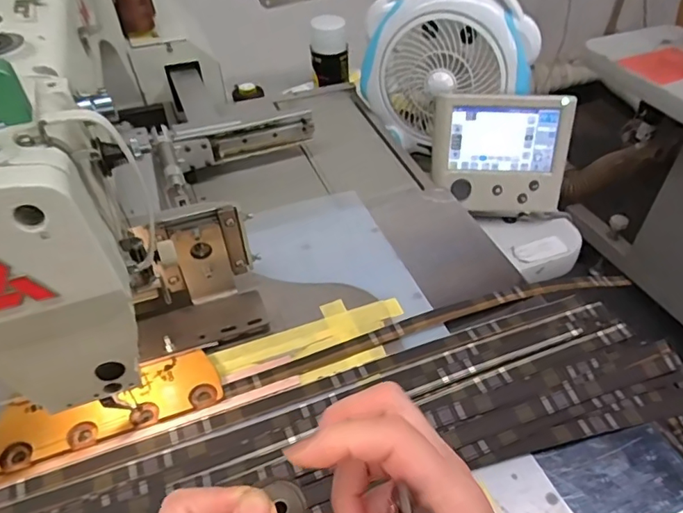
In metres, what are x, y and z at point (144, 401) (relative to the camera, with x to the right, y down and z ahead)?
(-0.171, 0.128, 0.453)

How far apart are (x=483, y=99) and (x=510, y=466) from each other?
0.528 m

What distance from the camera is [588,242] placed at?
5.612 ft

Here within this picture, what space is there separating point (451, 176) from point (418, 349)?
0.376 m

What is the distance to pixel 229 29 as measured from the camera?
0.977m

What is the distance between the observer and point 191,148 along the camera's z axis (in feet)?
2.190

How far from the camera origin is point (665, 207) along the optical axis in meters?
1.448

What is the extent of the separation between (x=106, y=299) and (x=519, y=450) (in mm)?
330

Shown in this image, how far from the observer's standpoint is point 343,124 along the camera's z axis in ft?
2.706

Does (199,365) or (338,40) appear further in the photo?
(338,40)

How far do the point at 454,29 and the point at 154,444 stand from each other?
25.99 inches

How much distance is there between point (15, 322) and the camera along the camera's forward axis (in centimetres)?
29.9

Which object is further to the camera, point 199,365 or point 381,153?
point 381,153

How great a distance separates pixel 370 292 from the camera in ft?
1.848

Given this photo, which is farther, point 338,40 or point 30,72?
point 338,40

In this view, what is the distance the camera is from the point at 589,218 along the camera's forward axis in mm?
1711

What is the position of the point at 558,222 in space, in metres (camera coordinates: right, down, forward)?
(0.348, -0.052, 0.825)

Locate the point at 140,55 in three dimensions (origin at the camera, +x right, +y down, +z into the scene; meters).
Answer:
(-0.284, -0.280, 0.802)

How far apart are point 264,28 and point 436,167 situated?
0.417 m

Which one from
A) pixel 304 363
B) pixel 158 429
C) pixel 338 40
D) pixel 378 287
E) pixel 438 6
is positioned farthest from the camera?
pixel 338 40

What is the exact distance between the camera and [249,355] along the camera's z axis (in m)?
0.496

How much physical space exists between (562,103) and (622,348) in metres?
0.409

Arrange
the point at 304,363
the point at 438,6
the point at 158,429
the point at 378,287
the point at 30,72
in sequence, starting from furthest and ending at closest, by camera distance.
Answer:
1. the point at 438,6
2. the point at 378,287
3. the point at 304,363
4. the point at 158,429
5. the point at 30,72
